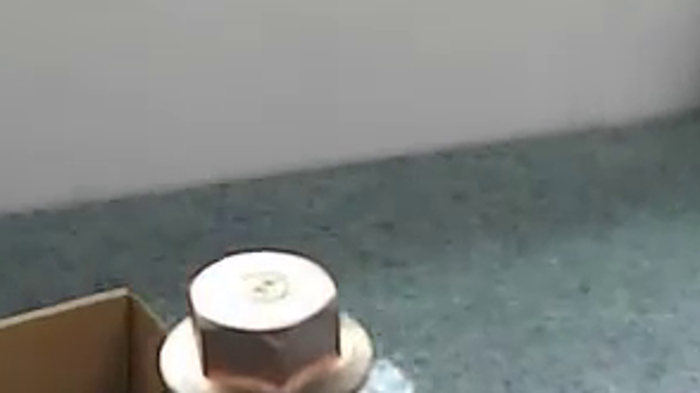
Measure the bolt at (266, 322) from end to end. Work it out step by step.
Actual size ≈ 1.6 cm
Edge pixels: (194, 322), (339, 322)
Apparent size = 339 − 194 = 145 px
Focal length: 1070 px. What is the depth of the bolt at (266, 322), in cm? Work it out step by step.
Depth = focal length × actual size ÷ apparent size = 1070 × 1.6 ÷ 145 = 11.8 cm
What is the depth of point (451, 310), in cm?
47.9
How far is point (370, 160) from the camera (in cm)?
59.3
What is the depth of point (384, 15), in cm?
54.2
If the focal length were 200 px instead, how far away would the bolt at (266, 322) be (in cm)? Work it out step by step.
Depth = focal length × actual size ÷ apparent size = 200 × 1.6 ÷ 145 = 2.2 cm
